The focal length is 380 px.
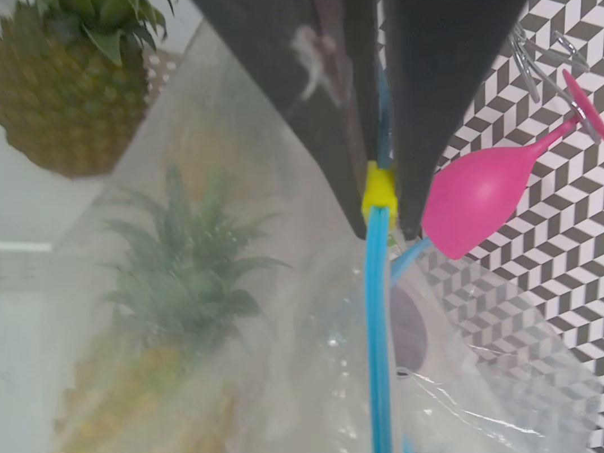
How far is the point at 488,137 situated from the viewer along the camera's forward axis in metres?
0.508

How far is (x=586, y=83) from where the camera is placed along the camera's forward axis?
1.351 feet

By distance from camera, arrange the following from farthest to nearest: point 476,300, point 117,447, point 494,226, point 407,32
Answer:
point 476,300 → point 494,226 → point 117,447 → point 407,32

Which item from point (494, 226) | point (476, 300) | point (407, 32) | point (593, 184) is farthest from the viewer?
point (476, 300)

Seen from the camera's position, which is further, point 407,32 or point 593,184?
point 593,184

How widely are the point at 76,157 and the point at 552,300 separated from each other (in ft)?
1.884

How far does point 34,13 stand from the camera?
0.301 metres

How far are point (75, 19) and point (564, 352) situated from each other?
0.602 metres

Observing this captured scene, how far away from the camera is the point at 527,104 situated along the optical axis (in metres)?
0.463

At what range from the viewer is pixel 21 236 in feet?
1.151

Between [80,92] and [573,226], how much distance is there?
53.8 centimetres

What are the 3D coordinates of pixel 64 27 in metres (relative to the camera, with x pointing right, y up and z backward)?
(-0.155, 0.123, -0.298)

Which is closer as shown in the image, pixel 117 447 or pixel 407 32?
pixel 407 32

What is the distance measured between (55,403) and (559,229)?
560 millimetres

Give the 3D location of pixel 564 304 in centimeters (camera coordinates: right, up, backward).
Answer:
(36.9, -10.1, -47.2)

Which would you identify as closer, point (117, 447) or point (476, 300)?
point (117, 447)

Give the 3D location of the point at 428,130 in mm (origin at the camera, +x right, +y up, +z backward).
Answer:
(22, 15, -65)

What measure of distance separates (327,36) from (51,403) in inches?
13.48

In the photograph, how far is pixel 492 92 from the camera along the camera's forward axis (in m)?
0.493

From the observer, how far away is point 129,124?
1.166ft

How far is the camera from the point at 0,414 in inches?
11.42

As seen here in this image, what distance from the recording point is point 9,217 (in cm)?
35.4

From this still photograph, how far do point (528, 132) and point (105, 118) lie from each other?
0.470 m
